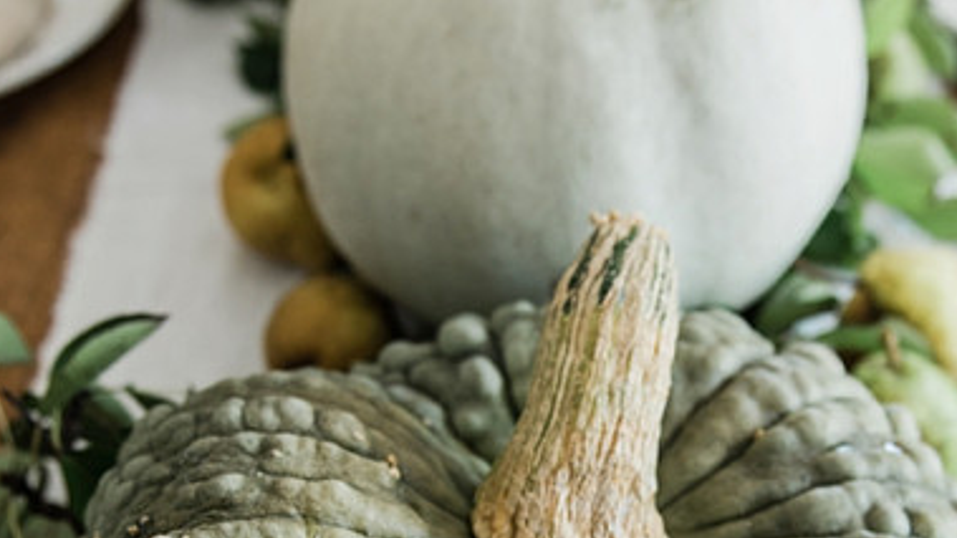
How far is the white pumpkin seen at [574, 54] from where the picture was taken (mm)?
I'd say 726 millimeters.
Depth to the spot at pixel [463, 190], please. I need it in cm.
Roughly 75.1 centimeters.
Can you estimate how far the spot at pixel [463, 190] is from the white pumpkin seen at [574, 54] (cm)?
It comes to 6.4 centimeters.
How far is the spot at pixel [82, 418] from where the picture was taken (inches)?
About 29.5 inches.
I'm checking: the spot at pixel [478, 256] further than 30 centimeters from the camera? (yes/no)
yes
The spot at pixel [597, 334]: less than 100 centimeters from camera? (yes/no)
yes
